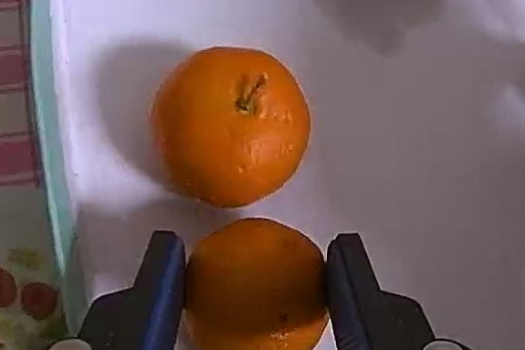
Quick one: is the orange seen at x=231, y=118 under 0.02 metres wide?
Nope.
Estimate the camera's range to the white tray seen at x=419, y=6. Give it in m. No need to be exact. Digits only.
0.20
How far is it from the white tray seen at x=419, y=6 over to the orange seen at x=231, y=118 (m)? No need to be exact. Digits only.
0.11
Could you estimate how far the orange seen at x=231, y=118 is from the camera (m)? No need to be exact. Digits only.
0.13
